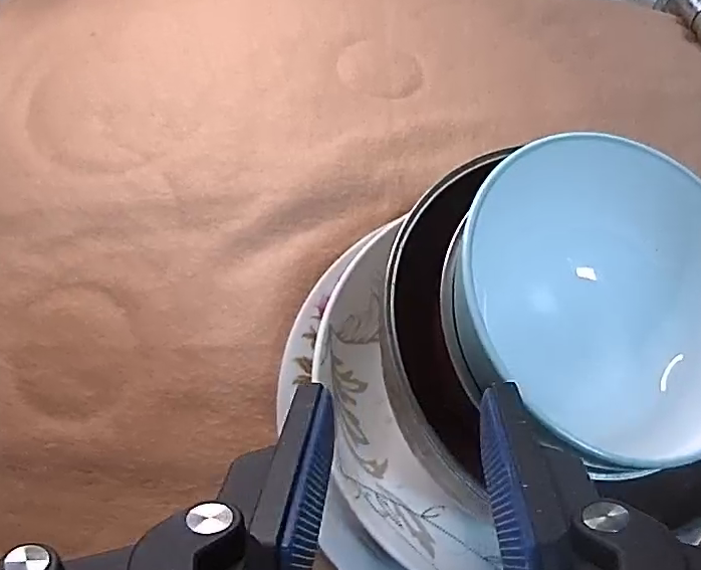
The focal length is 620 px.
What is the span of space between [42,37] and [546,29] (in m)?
0.357

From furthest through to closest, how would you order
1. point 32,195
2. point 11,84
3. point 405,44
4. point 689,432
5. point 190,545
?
1. point 405,44
2. point 11,84
3. point 32,195
4. point 689,432
5. point 190,545

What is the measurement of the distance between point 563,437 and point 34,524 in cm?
21.8

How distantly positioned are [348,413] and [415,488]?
3.9cm

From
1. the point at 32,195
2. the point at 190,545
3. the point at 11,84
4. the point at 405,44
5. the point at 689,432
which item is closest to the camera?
the point at 190,545

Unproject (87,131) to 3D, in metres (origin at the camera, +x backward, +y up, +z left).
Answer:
(-0.320, 0.084, 0.150)

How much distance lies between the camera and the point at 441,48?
38.4 cm

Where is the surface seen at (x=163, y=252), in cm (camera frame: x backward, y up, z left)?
(-29.2, 1.5, 9.2)

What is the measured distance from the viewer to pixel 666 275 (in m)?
0.189

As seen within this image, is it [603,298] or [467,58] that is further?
[467,58]

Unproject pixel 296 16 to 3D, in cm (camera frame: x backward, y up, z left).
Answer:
(-38.3, 17.7, 3.8)

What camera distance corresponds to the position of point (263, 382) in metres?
0.268

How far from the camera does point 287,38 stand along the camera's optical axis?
1.216 feet

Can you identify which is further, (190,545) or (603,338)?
(603,338)

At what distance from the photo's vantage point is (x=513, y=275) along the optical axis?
174 mm

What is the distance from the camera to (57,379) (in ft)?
0.850

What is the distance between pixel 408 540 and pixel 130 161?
235 mm

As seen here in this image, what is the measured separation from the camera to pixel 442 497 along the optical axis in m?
0.229

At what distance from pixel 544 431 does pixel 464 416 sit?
2.7cm

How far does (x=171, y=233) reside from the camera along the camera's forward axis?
0.976 feet

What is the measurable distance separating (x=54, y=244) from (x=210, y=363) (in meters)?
0.104

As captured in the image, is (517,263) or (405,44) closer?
(517,263)

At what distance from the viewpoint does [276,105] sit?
342 millimetres
